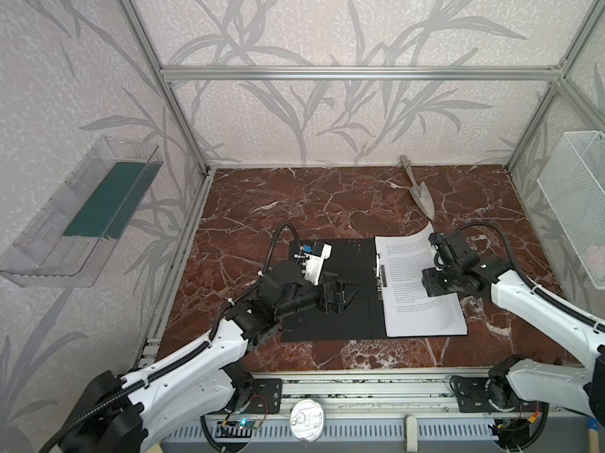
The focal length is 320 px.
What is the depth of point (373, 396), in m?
0.769
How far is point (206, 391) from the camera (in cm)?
58.9
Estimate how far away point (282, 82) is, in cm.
101.0
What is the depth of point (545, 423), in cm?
71.8
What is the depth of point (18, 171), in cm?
57.1
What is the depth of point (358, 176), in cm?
121.1
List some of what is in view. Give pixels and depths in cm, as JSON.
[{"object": "black folder", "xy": [363, 318], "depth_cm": 87.1}, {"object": "metal lever clip mechanism", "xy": [381, 281], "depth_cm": 92.3}, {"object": "metal garden trowel", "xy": [420, 192], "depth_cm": 115.3}, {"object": "green circuit board", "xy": [242, 427], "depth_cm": 72.0}, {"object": "pink object in basket", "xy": [596, 258], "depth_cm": 74.9}, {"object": "round metal can lid", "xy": [307, 418], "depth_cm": 68.0}]
